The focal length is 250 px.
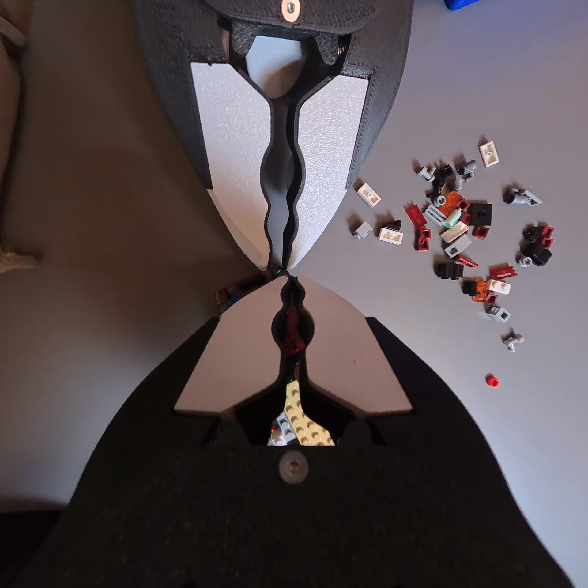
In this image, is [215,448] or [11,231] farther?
[11,231]

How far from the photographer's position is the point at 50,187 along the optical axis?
0.163 meters

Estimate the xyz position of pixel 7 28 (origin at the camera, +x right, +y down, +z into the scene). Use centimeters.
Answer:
(-16.6, -15.4, 14.3)

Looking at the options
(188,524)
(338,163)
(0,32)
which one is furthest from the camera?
(0,32)

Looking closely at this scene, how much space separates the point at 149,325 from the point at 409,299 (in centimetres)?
19.1

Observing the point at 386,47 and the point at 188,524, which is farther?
the point at 386,47

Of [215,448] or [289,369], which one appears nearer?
[215,448]

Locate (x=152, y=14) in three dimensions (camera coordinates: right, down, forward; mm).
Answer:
(-42, -83, 73)

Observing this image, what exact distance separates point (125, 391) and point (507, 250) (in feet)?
0.995

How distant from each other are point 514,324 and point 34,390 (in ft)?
1.165

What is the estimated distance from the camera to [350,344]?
8.3 cm

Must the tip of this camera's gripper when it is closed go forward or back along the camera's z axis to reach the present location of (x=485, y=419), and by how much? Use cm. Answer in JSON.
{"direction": "forward", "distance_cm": 5.3}

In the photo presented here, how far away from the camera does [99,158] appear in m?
0.164

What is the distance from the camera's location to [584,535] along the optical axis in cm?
21.0

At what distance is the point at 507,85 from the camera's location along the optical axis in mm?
184

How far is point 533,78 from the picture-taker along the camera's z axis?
0.607ft

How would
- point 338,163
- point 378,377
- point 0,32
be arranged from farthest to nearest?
point 0,32 → point 338,163 → point 378,377

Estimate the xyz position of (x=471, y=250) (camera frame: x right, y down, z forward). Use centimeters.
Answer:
(13.6, -3.3, 18.9)

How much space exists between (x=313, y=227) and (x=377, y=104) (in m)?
0.056

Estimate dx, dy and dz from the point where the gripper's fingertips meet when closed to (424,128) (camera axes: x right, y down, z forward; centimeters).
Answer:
(9.6, -11.3, 3.7)

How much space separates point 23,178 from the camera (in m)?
0.161

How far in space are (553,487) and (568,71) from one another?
329mm

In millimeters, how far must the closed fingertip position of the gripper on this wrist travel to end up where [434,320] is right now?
121

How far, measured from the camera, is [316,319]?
3.74 inches

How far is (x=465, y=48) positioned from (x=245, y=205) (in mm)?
212

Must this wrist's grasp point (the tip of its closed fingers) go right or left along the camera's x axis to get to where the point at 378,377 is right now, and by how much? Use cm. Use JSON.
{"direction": "right", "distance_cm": 2.5}

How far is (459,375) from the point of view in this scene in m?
0.194
